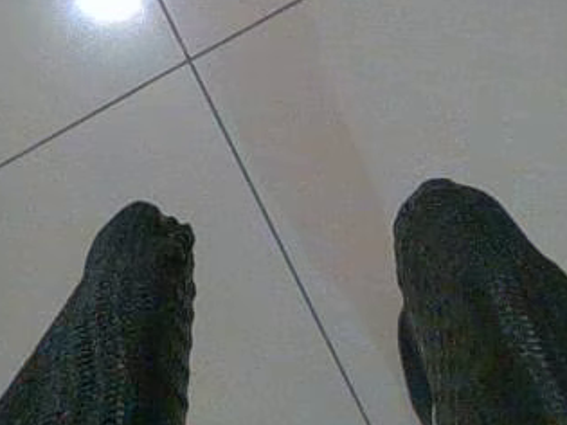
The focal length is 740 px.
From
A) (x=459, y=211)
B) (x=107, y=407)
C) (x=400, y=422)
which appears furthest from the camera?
(x=400, y=422)

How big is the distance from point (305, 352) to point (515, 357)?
607 millimetres

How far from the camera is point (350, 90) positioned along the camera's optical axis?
657 millimetres

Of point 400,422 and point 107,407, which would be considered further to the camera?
point 400,422

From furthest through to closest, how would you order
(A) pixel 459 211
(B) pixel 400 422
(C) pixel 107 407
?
(B) pixel 400 422, (A) pixel 459 211, (C) pixel 107 407

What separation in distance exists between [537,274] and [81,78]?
63.3 cm

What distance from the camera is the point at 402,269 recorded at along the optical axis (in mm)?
100

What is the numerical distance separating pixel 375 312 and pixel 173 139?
9.46 inches

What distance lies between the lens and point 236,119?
0.676 m

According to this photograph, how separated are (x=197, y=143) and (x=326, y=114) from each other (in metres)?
0.123

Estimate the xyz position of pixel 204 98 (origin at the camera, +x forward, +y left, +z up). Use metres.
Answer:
(0.673, 0.074, 0.106)

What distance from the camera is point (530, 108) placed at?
64.5 cm

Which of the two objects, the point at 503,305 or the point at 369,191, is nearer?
the point at 503,305

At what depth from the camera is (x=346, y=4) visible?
661 mm

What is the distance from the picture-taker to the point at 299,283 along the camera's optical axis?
0.669 metres

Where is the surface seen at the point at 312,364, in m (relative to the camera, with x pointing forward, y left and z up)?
(0.664, -0.025, -0.136)

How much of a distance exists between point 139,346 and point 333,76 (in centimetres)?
60.9

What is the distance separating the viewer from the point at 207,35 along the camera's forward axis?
669 millimetres

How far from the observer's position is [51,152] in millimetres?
690

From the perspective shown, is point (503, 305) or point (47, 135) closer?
point (503, 305)

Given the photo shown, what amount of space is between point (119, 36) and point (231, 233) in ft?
0.679

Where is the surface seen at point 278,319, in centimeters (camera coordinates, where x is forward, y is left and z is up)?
(67.1, 0.6, -9.7)

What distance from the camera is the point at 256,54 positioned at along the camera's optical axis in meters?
0.668
